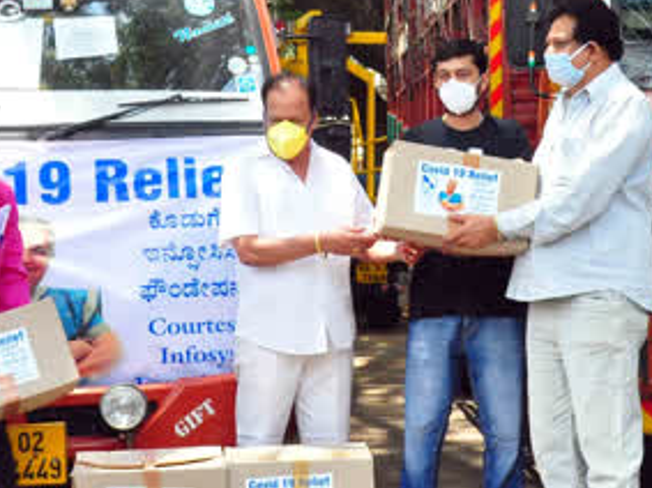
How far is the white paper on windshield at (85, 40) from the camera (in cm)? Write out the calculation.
Edges: (53, 39), (117, 35)
True size ≈ 26.5 cm
Size in pixels = √((117 - 53)² + (39 - 35)²) = 64 px
Focal length ≈ 1550 px
Depth = focal length × true size / size in pixels = 1550 × 26.5 / 64 = 641.8 cm
